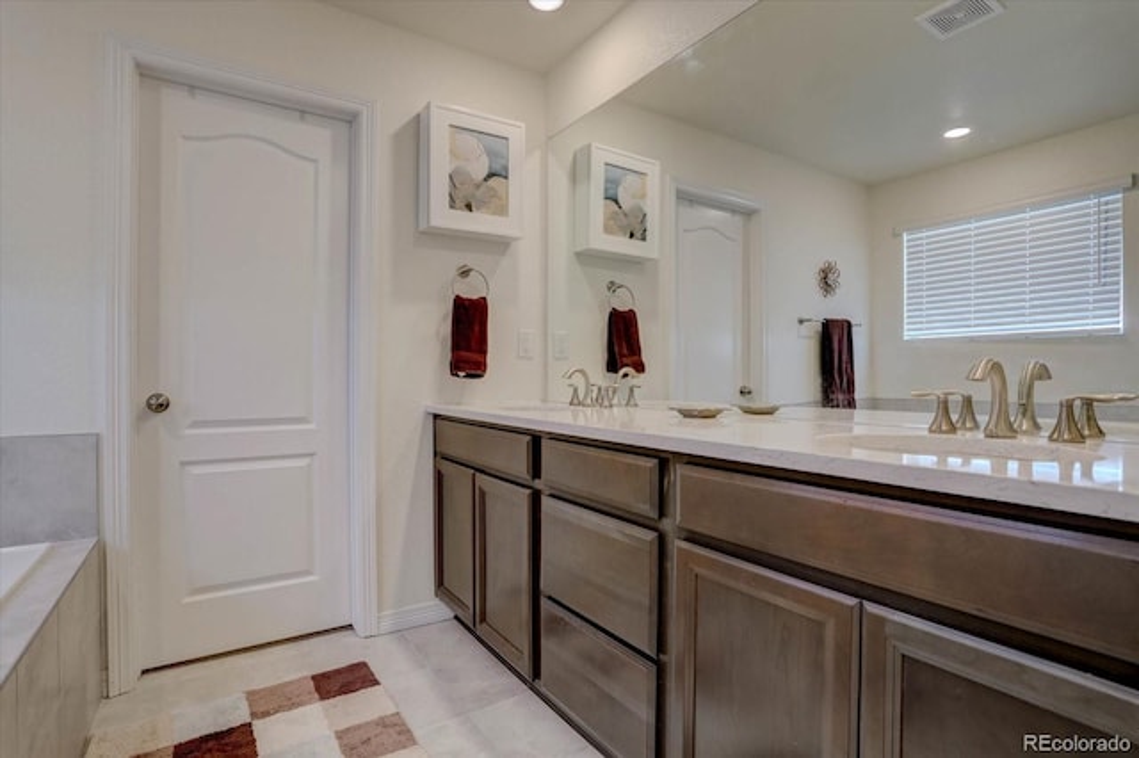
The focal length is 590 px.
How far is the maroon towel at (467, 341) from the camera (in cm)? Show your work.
Edge pixels: (470, 296), (467, 378)
True size ≈ 32.0 cm
Size in pixels = sqrt((470 - 467)^2 + (378 - 296)^2) = 82 px
Distance = focal length * true size / size in pixels = 590 * 32.0 / 82 = 230.2 cm
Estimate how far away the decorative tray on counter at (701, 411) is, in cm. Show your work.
Edge pixels: (670, 408), (725, 410)
True size ≈ 15.8 cm
Size in pixels = sqrt((725 - 670)^2 + (410 - 408)^2) = 55 px
Distance = focal length * true size / size in pixels = 590 * 15.8 / 55 = 169.5 cm
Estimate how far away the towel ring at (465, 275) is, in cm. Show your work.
Edge pixels: (451, 282), (489, 282)
True size ≈ 15.6 cm
Size in pixels = 489 - 451 = 38 px
Distance = focal length * true size / size in pixels = 590 * 15.6 / 38 = 242.2 cm
